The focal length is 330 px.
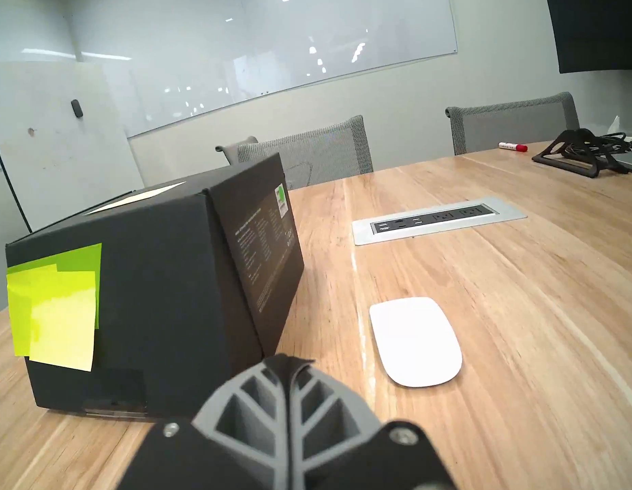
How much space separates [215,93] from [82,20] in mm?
1398

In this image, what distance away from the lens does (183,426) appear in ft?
0.235

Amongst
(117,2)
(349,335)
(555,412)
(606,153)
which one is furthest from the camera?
(117,2)

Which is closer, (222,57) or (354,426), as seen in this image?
(354,426)

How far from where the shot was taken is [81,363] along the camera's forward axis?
217 millimetres

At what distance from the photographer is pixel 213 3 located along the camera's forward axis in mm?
2371

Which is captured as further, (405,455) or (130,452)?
(130,452)

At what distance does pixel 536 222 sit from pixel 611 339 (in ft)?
0.847

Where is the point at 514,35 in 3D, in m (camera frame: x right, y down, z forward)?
(1.196, -1.262, 1.847)

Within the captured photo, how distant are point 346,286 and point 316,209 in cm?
39.8

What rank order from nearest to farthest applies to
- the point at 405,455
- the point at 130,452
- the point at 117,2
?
the point at 405,455, the point at 130,452, the point at 117,2

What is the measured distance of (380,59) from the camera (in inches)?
97.52

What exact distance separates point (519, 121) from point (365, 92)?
1.718 m

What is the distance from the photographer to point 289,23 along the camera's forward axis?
7.924 ft

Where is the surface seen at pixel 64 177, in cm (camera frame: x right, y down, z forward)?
(-162.0, -46.6, 192.0)

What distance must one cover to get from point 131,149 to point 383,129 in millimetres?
2176

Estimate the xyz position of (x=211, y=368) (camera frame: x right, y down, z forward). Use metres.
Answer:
(-0.069, 0.081, 0.207)

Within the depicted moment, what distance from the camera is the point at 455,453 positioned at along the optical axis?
6.62 inches

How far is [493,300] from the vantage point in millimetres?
296

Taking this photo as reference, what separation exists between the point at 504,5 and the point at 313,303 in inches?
92.97

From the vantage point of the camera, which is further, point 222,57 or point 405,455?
point 222,57

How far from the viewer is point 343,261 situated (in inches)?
17.59

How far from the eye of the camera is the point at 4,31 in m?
1.706
